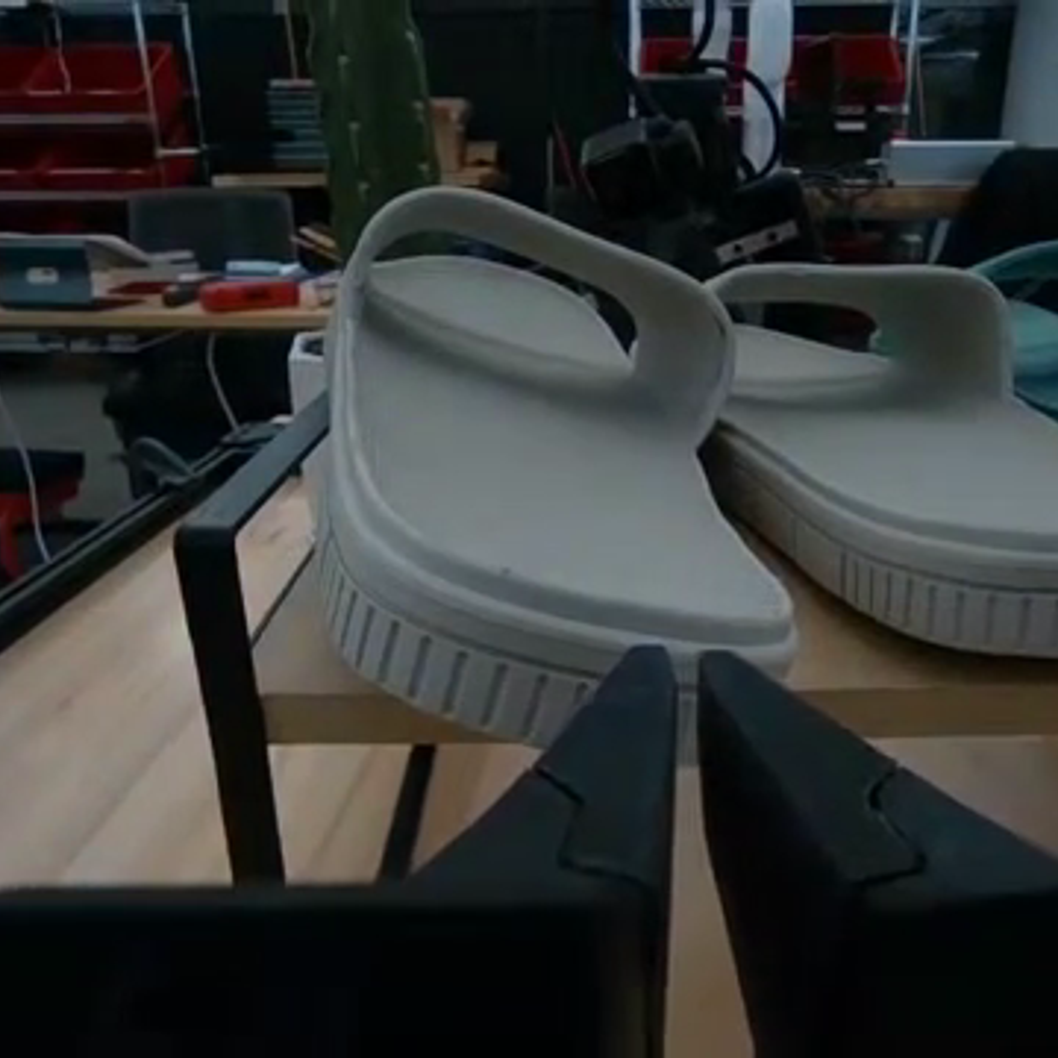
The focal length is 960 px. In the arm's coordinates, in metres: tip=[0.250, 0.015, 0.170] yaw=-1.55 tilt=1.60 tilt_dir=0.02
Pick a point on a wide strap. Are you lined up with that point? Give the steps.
Wide strap: pixel (683, 348)
Going straight down, the gripper lands: below the image
Error right in the image ≈ 0.012 m
Error up in the image ≈ 0.165 m
Image right, in the arm's axes = (cos(yaw), sin(yaw)) = (cos(-1.55), sin(-1.55)) = (0.021, -1.000)
Image up, in the arm's axes = (-sin(yaw), cos(yaw)) = (1.000, 0.021)
Move = error right × image right + error up × image up = 0.012 × (0.021, -1.000) + 0.165 × (1.000, 0.021) = (0.165, -0.009) m
Goal = tip + move = (0.250, 0.015) + (0.165, -0.009) = (0.415, 0.006) m
Length of the move = √(0.165² + (-0.009)²) = 0.165 m
Lined up (within 0.02 m)? 0.165 ≥ 0.02, so no
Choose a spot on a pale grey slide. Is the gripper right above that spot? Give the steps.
Pale grey slide: pixel (988, 533)
Going straight down, the gripper lands: below the image
Error right in the image ≈ 0.075 m
Error up in the image ≈ 0.099 m
Image right, in the arm's axes = (cos(yaw), sin(yaw)) = (cos(-1.55), sin(-1.55)) = (0.021, -1.000)
Image up, in the arm's axes = (-sin(yaw), cos(yaw)) = (1.000, 0.021)
Move = error right × image right + error up × image up = 0.075 × (0.021, -1.000) + 0.099 × (1.000, 0.021) = (0.101, -0.073) m
Goal = tip + move = (0.250, 0.015) + (0.101, -0.073) = (0.351, -0.058) m
Length of the move = √(0.101² + (-0.073)²) = 0.125 m
Lined up (within 0.02 m)? 0.125 ≥ 0.02, so no
